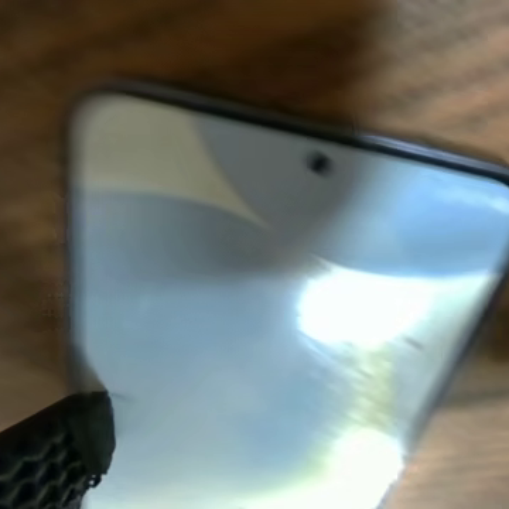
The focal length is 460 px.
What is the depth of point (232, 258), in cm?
8.7
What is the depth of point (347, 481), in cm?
12.5
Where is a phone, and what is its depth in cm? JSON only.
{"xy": [296, 246], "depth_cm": 8.6}
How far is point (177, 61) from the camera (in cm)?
6.8
